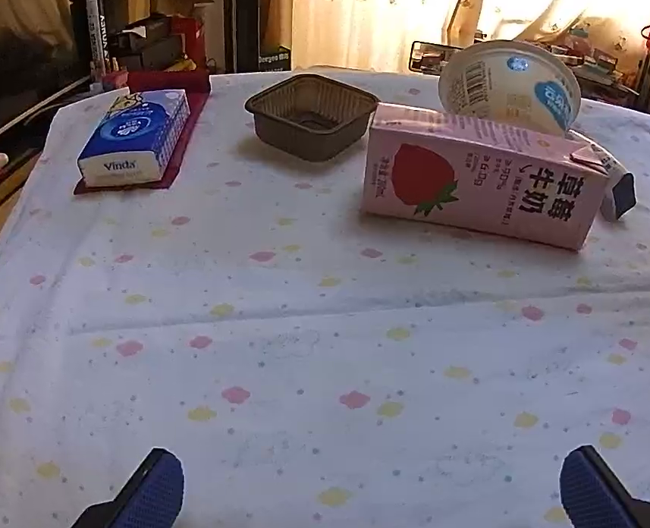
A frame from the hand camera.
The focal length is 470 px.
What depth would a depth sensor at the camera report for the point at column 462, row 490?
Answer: Approx. 12.7 cm
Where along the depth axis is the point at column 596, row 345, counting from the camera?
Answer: Approx. 17.3 cm
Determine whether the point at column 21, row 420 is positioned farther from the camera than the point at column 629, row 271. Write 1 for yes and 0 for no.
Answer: 0
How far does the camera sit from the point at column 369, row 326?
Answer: Approx. 18.0 cm
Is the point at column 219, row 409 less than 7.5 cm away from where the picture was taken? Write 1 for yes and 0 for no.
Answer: 0
